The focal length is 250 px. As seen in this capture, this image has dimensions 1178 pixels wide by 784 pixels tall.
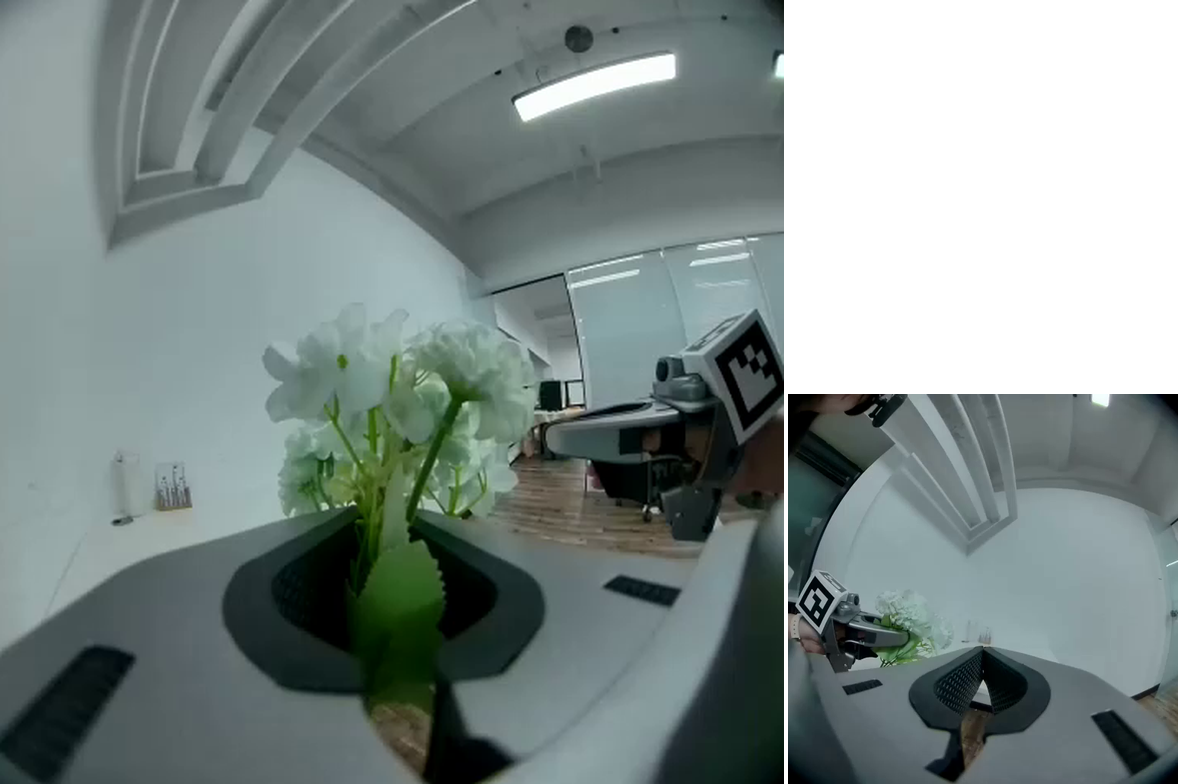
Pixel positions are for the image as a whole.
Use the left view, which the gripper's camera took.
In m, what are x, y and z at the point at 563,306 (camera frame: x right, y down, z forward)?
(3.164, -1.567, 3.980)

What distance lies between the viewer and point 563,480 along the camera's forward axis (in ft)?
7.91

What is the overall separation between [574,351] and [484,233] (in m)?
2.79

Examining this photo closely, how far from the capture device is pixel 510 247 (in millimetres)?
2491

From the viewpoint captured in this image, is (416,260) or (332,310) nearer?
(332,310)

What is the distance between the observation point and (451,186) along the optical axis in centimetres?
233.9

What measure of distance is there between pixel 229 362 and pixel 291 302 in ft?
1.23

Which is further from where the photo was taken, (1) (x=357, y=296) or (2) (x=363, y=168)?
(2) (x=363, y=168)

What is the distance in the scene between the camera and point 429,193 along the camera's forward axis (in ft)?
7.22

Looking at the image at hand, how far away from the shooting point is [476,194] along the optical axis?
8.053 ft

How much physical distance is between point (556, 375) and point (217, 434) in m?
4.94

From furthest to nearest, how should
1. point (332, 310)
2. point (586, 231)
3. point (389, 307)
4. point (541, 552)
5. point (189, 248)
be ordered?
point (586, 231), point (389, 307), point (332, 310), point (189, 248), point (541, 552)

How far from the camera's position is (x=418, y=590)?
0.07 m

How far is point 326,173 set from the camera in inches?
44.84

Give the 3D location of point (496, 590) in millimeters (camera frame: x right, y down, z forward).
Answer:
(29, 54, 55)

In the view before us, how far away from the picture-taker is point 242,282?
81.0 cm

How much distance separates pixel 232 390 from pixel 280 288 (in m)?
0.47
